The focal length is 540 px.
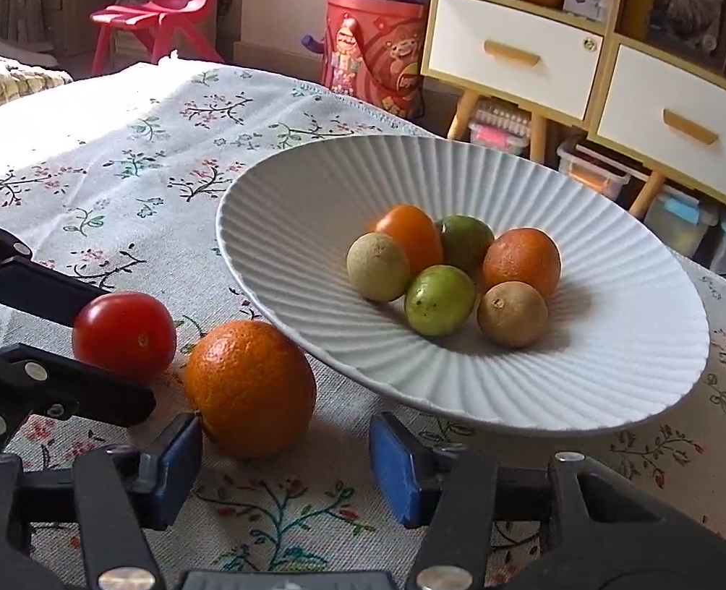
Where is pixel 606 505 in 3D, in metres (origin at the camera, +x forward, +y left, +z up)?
(0.079, -0.042, -0.035)

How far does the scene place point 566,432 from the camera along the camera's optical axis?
13.3cm

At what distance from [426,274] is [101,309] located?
11.9cm

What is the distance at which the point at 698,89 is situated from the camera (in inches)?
32.57

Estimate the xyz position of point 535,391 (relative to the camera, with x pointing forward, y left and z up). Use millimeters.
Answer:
(169, -57, -31)

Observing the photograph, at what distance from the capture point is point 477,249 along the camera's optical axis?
24.2cm

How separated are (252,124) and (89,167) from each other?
125 mm

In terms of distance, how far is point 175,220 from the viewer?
259 mm

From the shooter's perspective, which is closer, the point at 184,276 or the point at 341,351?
the point at 341,351

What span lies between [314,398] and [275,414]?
0.048ft

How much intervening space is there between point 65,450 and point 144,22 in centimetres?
128.0

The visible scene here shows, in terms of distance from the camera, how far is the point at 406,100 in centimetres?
125.4

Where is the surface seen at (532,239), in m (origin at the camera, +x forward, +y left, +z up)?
(0.225, -0.074, 0.024)

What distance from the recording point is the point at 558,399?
6.40 inches

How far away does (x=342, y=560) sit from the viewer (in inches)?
5.40

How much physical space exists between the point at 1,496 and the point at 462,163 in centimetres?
27.8

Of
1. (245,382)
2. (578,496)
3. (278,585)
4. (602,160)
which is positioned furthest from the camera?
(602,160)

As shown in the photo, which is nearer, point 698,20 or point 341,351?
point 341,351

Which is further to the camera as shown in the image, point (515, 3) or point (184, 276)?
point (515, 3)

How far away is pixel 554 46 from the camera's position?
3.105 ft

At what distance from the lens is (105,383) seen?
0.146 metres

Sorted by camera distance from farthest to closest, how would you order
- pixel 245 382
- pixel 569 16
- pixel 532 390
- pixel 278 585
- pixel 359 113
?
pixel 569 16
pixel 359 113
pixel 532 390
pixel 245 382
pixel 278 585

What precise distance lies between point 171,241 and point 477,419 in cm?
17.2
